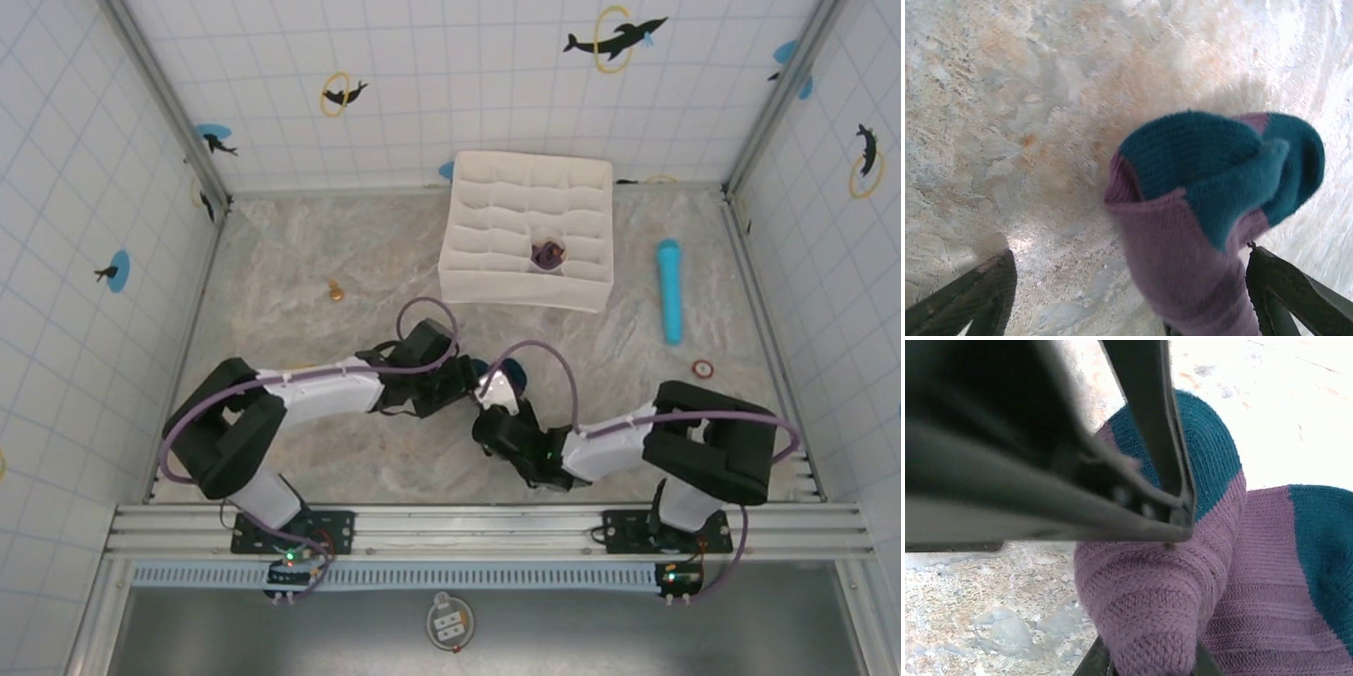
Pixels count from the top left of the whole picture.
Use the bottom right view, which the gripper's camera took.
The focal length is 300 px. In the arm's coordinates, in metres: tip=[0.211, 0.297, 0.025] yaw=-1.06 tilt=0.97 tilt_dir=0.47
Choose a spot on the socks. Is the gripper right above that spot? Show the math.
Socks: at (1255, 594)
Going straight down, the gripper lands at: (1147, 636)
Error right in the image ≈ 0.043 m
Error up in the image ≈ 0.017 m
Image right, in the arm's axes = (cos(yaw), sin(yaw)) = (cos(-1.06), sin(-1.06)) = (0.489, -0.872)
Image up, in the arm's axes = (-sin(yaw), cos(yaw)) = (0.872, 0.489)
Move = error right × image right + error up × image up = 0.043 × (0.489, -0.872) + 0.017 × (0.872, 0.489) = (0.036, -0.029) m
New position = tip + move = (0.211, 0.297) + (0.036, -0.029) = (0.247, 0.268) m
Distance to move = √(0.036² + (-0.029)²) = 0.046 m
Lined up (within 0.02 m)? 0.046 ≥ 0.02, so no
